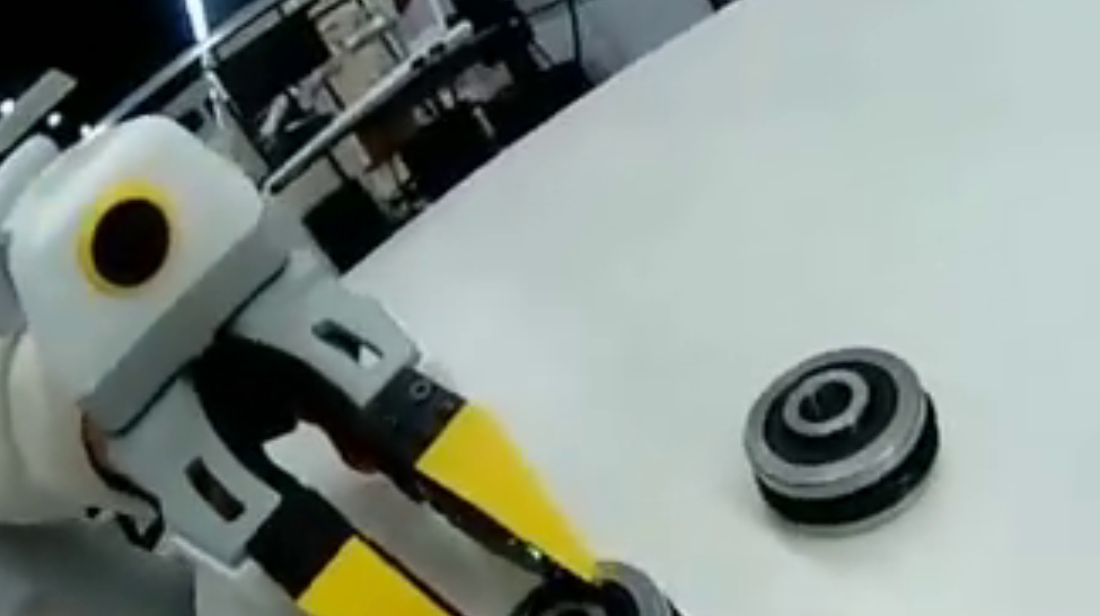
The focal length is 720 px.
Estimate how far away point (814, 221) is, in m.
0.258
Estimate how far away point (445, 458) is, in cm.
15.5
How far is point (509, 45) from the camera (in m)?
0.790
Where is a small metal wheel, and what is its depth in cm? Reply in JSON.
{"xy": [841, 438], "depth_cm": 14.4}
